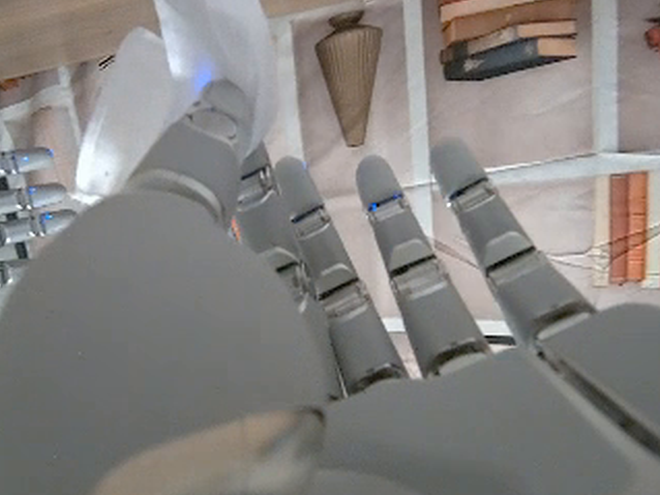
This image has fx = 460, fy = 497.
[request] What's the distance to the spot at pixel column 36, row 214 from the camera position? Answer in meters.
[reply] Around 0.32 meters.
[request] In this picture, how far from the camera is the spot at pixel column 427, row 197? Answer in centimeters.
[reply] Around 53 centimeters.
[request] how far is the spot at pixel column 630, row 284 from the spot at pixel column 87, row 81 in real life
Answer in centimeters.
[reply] Around 73 centimeters.
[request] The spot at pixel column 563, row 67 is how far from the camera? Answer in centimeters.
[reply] Around 47 centimeters.
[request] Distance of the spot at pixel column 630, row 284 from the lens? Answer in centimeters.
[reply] Around 48 centimeters.
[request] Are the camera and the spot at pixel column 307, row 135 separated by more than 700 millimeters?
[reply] No.
